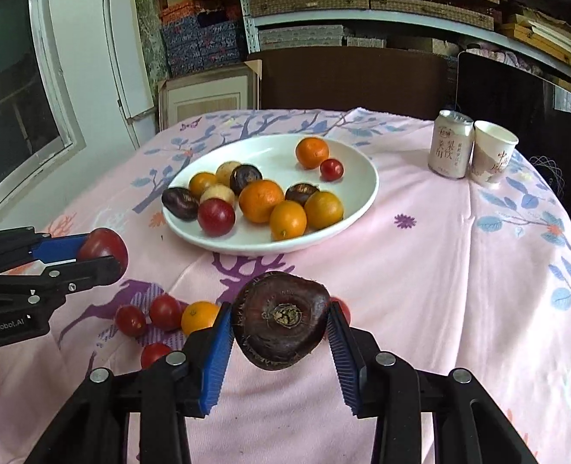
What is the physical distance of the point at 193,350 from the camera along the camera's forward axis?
0.08m

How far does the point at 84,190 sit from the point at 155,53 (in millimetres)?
1287

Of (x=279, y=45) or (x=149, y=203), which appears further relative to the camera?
(x=279, y=45)

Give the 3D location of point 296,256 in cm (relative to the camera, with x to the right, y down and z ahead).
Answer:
(1.1, 2.3, 25.2)

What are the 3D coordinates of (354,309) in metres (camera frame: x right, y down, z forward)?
(0.055, 0.062, 0.202)

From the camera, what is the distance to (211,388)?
71 millimetres

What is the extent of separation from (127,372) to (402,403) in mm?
212

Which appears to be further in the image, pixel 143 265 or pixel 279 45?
pixel 279 45

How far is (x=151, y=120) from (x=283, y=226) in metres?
1.53

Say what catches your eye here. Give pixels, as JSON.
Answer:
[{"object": "dark brown water chestnut", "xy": [280, 321]}]

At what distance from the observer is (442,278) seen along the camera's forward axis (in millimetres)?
210

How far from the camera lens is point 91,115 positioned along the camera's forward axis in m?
0.99

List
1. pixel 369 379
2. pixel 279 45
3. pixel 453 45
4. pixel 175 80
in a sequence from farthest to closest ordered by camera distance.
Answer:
pixel 175 80 → pixel 279 45 → pixel 453 45 → pixel 369 379

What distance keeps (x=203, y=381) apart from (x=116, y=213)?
0.37 m

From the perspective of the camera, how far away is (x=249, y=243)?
0.26 metres

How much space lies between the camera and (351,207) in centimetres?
27.4

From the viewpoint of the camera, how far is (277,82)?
3.566ft

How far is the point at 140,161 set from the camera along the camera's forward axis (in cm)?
48.3
